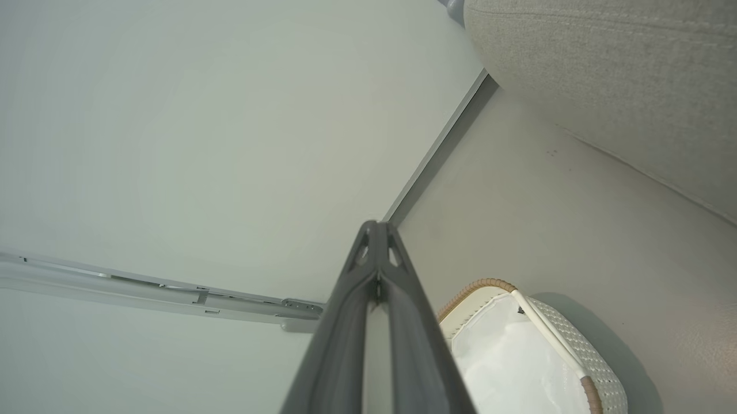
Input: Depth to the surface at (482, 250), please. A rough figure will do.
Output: approximately 0.60 m
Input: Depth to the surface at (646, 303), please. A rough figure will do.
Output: approximately 0.35 m
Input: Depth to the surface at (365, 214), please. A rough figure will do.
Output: approximately 0.84 m
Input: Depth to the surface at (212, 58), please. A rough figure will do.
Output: approximately 0.54 m
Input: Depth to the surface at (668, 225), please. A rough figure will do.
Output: approximately 0.36 m
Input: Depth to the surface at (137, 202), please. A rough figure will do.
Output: approximately 0.67 m
